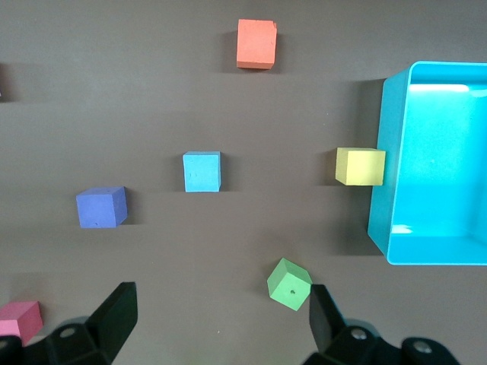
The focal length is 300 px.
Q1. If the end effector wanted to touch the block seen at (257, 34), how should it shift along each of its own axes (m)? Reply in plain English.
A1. Head 0.032 m right, 0.253 m up and 0.315 m forward.

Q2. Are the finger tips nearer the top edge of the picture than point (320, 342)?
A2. Yes.

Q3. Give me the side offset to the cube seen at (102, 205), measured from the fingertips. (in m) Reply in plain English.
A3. About 0.231 m left.

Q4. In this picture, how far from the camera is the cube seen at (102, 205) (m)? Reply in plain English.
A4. Somewhere near 0.501 m.

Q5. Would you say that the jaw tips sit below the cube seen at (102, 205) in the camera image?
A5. Yes.

